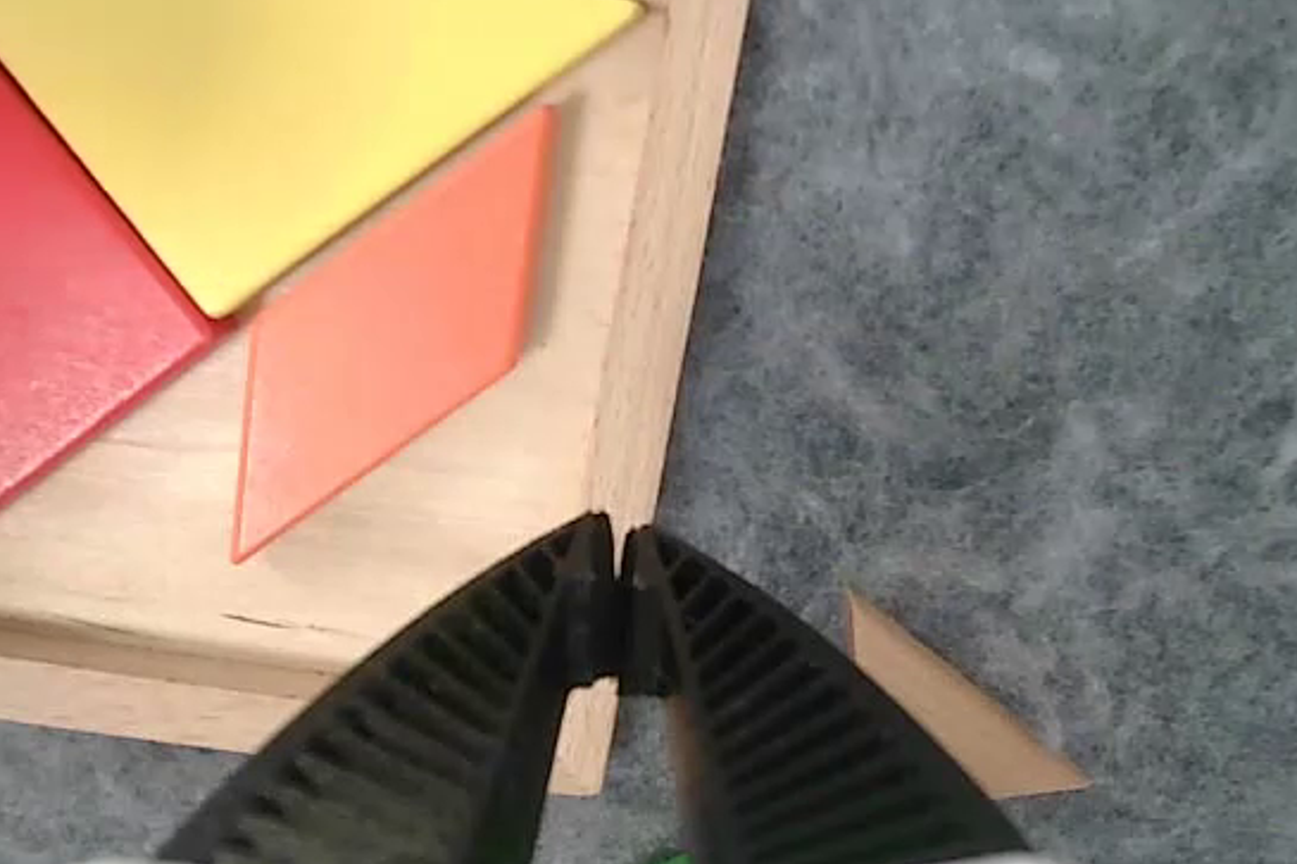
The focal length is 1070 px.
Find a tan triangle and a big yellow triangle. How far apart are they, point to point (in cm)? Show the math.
Tan triangle: pixel (950, 715), depth ≈ 16.4 cm
Big yellow triangle: pixel (251, 74), depth ≈ 14.5 cm
Offset across the image ≈ 13.5 cm
Depth offset = 16.4 − 14.5 = 1.9 cm
Straight-line distance = √(offset across the image² + depth offset²) = √(13.5² + 1.9²) = 13.6 cm
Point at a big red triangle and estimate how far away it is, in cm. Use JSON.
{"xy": [10, 310], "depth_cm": 14.8}
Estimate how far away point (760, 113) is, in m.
0.153
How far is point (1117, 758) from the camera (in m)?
0.174
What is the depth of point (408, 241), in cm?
15.0
